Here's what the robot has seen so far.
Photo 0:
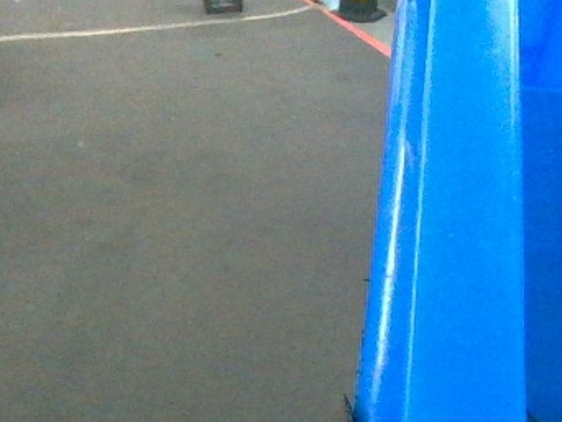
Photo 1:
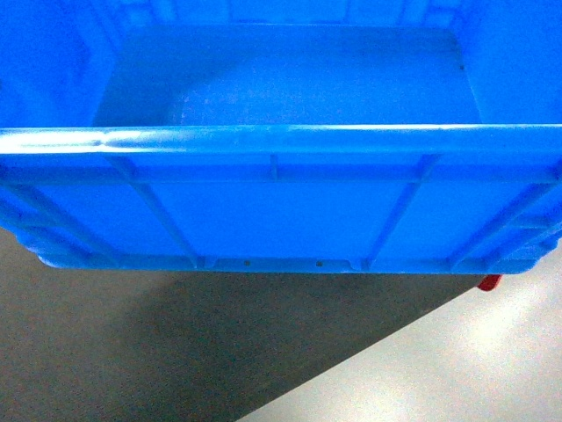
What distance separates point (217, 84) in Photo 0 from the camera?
41.7 inches
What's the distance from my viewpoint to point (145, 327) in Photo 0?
21.9 inches
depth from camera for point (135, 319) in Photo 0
22.4 inches
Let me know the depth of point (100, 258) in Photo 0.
25.8 inches
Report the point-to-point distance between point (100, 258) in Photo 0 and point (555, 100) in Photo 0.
19.0 inches
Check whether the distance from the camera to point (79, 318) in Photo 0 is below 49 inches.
Yes
